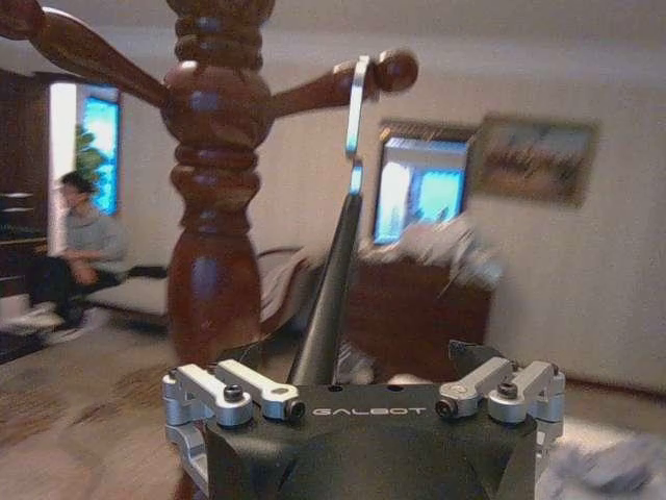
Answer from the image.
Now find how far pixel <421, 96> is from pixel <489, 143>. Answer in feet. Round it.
The real-world distance between pixel <489, 143> and pixel <421, 96> is approximately 2 feet.
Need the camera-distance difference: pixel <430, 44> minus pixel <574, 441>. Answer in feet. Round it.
Along the optical axis, pixel <430, 44> is offset behind pixel <574, 441> by 6 feet.
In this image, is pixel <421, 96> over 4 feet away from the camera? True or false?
True.
